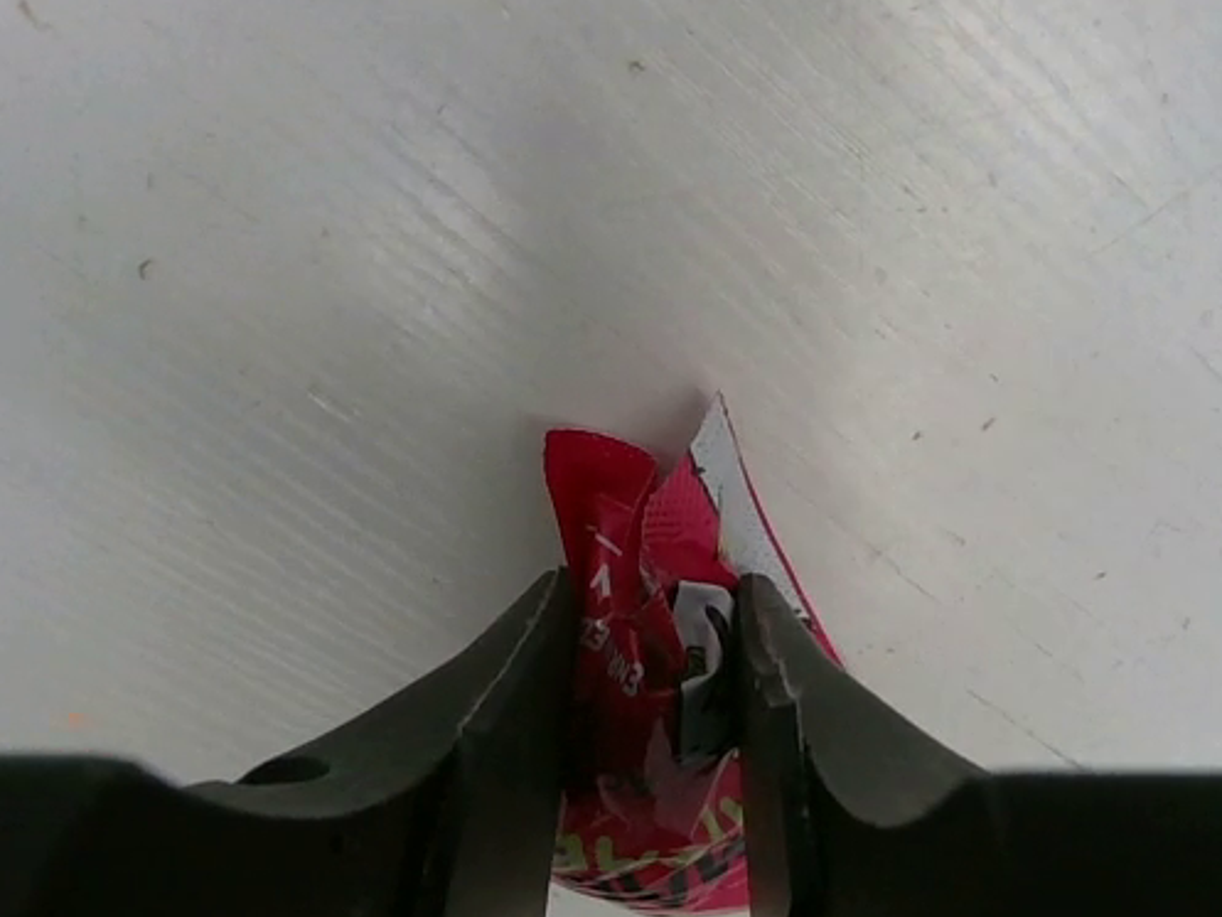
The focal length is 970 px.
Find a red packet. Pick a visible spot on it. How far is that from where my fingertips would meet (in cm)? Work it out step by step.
Where the fingertips would meet: at (658, 599), depth ≈ 14.9 cm
Red packet: at (662, 544), depth ≈ 13.4 cm
Ahead = object depth - fingertip depth = 13.4 - 14.9 = -1.5 cm
Right of the fingertips ≈ 0.1 cm
Down from the fingertips ≈ -0.9 cm
Straight-line distance = √(ahead² + right² + down²) = √((-1.5)² + 0.1² + (-0.9)²) = 1.8 cm
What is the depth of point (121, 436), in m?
0.142
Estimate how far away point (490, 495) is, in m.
0.147
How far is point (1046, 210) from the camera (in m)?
0.129
